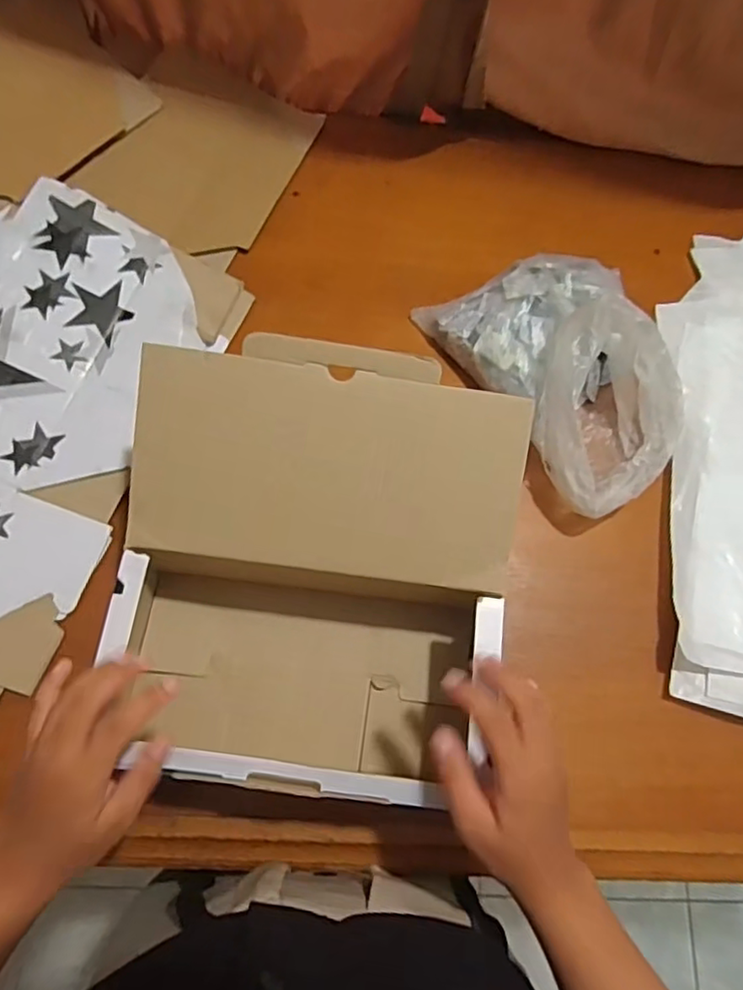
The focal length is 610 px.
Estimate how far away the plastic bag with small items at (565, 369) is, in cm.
56.0
